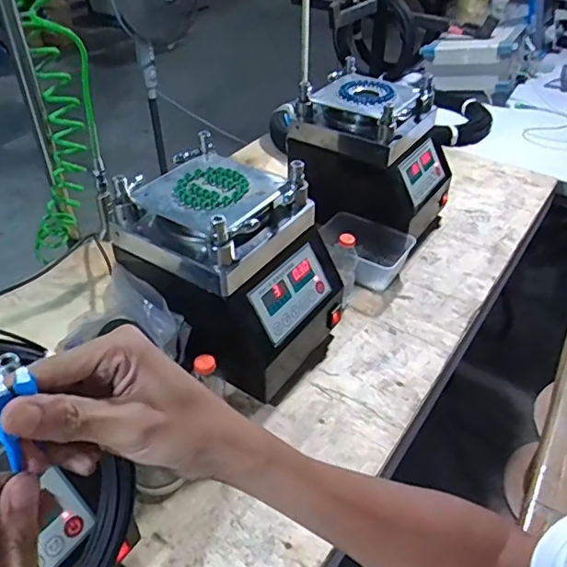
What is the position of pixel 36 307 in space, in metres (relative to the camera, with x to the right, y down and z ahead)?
(-0.456, 0.045, 0.971)

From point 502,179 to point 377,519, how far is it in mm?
1106

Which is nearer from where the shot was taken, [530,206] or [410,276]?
[410,276]

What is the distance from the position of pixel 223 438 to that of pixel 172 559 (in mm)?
409

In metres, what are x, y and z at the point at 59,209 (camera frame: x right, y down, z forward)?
(-0.440, -0.145, 1.032)

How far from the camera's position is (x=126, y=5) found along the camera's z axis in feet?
6.544

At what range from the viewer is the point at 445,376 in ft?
2.906

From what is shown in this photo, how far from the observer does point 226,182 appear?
0.750 m

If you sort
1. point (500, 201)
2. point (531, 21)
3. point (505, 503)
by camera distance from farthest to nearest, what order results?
point (531, 21), point (505, 503), point (500, 201)

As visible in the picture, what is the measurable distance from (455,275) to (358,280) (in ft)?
0.650

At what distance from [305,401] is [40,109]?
67.9 centimetres

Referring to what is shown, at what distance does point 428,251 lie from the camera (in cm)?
108.8

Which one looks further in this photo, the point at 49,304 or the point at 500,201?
the point at 500,201

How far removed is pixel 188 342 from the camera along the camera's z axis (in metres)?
0.778

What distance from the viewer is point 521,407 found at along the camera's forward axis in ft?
5.519

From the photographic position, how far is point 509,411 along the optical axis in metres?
1.661

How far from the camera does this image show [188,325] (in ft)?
2.508

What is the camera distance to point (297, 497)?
33.4 cm

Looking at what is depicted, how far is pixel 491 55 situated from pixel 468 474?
4.027 ft

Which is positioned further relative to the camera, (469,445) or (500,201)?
(469,445)

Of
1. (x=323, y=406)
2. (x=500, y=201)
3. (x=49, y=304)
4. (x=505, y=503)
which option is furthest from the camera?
(x=505, y=503)

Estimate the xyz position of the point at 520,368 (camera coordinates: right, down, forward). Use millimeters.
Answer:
(760, 273, 1688)

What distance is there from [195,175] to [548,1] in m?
1.687
